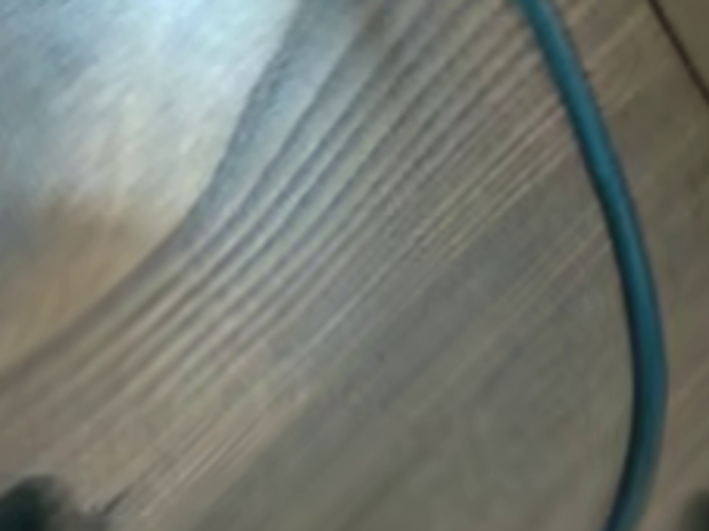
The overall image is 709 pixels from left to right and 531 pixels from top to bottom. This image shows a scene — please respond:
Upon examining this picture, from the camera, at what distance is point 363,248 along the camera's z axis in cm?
25.3

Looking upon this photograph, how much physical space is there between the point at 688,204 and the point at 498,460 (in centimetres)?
8.9

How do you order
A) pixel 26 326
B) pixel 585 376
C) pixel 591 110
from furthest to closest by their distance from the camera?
pixel 585 376 > pixel 591 110 > pixel 26 326

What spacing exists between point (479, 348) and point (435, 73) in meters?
0.074

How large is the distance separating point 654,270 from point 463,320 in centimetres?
5.9

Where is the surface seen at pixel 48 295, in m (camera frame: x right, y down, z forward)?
(-0.068, 0.006, 0.230)

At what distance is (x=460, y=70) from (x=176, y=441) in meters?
0.114

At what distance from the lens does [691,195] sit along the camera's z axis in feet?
0.925

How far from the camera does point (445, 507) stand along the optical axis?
0.279 meters

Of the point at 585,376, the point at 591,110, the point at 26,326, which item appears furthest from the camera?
the point at 585,376

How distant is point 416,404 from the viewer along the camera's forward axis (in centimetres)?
26.9

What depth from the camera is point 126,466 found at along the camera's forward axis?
0.808ft

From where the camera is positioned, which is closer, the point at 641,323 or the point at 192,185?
the point at 192,185

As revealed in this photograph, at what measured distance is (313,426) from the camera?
0.260m

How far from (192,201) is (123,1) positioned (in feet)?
0.156

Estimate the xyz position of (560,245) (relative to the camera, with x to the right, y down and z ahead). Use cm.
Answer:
(5.5, -0.6, 27.1)

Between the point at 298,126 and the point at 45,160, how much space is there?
0.058 m

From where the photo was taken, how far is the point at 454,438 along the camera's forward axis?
27.5 centimetres

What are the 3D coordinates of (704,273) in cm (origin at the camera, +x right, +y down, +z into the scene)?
(10.1, 0.2, 29.0)

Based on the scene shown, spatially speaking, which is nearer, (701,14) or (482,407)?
(701,14)

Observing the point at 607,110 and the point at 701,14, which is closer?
the point at 701,14

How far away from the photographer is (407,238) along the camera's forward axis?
0.256 m

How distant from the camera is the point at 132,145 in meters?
0.228
